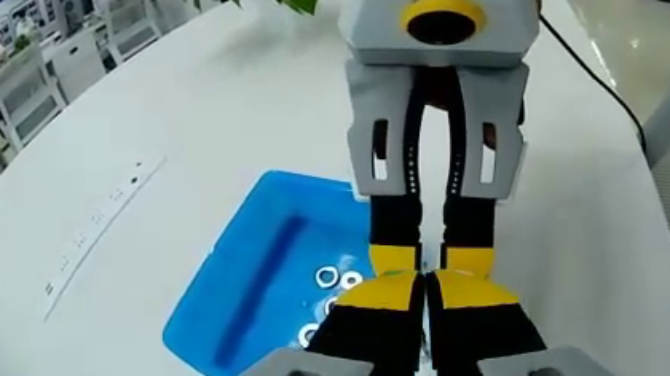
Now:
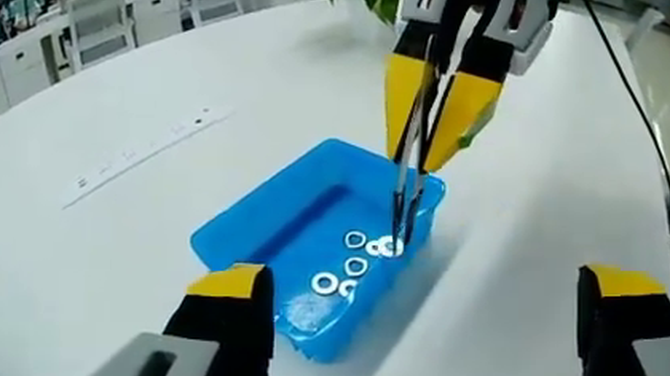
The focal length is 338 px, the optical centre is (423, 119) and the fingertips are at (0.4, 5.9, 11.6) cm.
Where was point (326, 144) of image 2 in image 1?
[265, 178]
